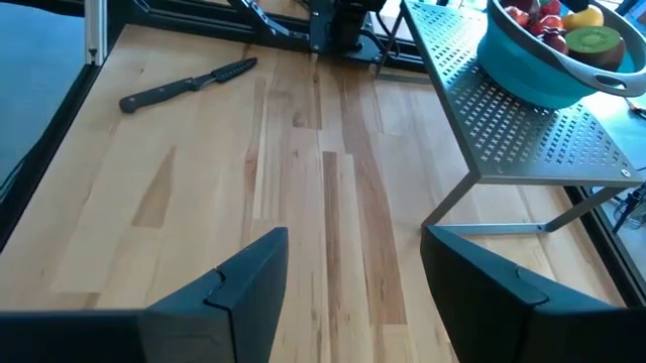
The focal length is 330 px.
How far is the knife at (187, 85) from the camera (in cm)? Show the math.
Actual size ≈ 21.1 cm
Endpoints: (120, 108), (256, 62)
Apparent size = sqrt((256 - 120)^2 + (108 - 62)^2) = 144 px
Depth = focal length * actual size / apparent size = 330 * 21.1 / 144 = 48.4 cm
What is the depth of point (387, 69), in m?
0.61
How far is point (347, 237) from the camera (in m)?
0.40
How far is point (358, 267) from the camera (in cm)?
38.1
